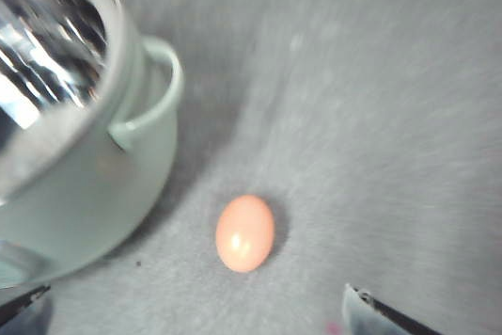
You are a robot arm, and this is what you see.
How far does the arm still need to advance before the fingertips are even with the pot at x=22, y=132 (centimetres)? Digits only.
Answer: 28.6
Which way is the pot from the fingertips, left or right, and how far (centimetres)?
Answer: left 17.4
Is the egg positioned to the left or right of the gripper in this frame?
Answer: right
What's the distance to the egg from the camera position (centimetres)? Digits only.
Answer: 30.2
